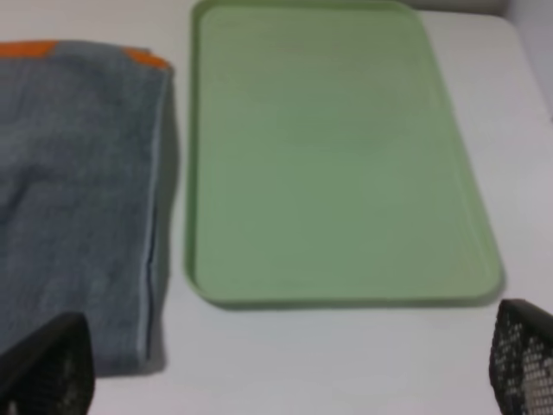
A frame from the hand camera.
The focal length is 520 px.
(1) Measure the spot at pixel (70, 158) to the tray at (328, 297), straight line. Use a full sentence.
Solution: Between the spot at pixel (70, 158) and the tray at (328, 297), the distance is 248 mm.
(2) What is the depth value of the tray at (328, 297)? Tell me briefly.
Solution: The depth of the tray at (328, 297) is 428 mm.
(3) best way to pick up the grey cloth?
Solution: pinch an edge and lift gently
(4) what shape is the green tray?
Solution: It's a rectangle with rounded corners.
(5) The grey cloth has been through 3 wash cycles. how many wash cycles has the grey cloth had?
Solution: 3 wash cycles
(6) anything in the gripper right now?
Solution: no, nothing
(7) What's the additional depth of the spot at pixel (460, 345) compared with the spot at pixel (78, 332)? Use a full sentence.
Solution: The depth gap between the spot at pixel (78, 332) and the farther spot at pixel (460, 345) is 302 mm.
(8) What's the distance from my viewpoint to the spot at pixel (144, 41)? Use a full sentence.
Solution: The spot at pixel (144, 41) is at a depth of 567 mm.
